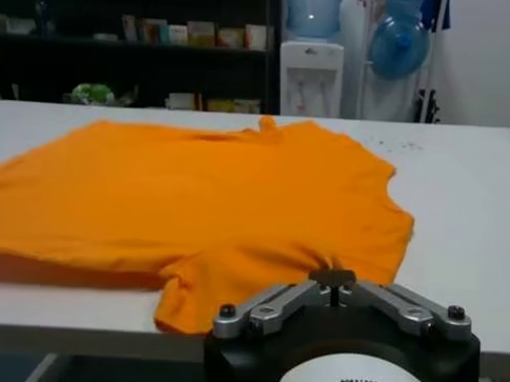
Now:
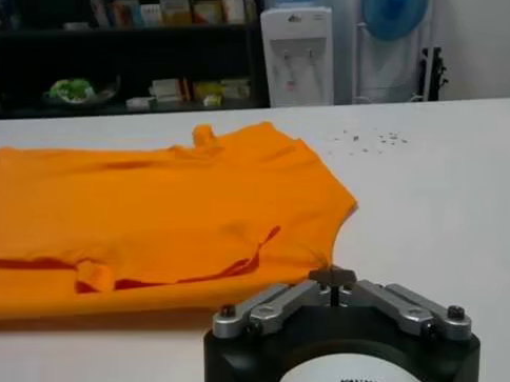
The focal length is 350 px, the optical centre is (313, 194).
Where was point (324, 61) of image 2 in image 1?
[333, 91]
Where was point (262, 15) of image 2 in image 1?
[282, 45]
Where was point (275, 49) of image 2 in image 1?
[290, 76]
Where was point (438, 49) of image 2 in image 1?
[433, 92]
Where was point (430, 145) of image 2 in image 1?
[440, 152]
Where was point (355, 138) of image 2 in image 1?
[381, 143]
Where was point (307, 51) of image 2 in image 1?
[319, 80]
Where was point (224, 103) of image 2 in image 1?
hidden
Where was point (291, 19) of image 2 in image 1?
[308, 51]
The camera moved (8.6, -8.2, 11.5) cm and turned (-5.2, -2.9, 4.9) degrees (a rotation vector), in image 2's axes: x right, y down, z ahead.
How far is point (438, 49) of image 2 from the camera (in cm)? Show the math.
Same point in image 1: (433, 92)
Lens distortion: small
Without the rotation = (433, 92) rotated by (5.2, 2.9, -4.9) degrees = (446, 43)
Shift in x = 446 − 438 = 8 px, too small to triangulate
Depth by eye ≈ 168.8 cm
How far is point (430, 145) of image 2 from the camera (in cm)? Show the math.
Same point in image 1: (440, 152)
Lens distortion: small
Without the rotation = (440, 152) rotated by (5.2, 2.9, -4.9) degrees = (457, 106)
Shift in y = 106 − 145 = -39 px
Pixels from centre = 106 − 194 = -88 px
Depth = (focal length × move down − pixels from centre × move ahead) ÷ shift = (350 × (-8.2) − (-88) × 11.5) ÷ (-39) = (-2870 − (-1012)) ÷ (-39) = -1858 ÷ (-39) = 47.6 cm
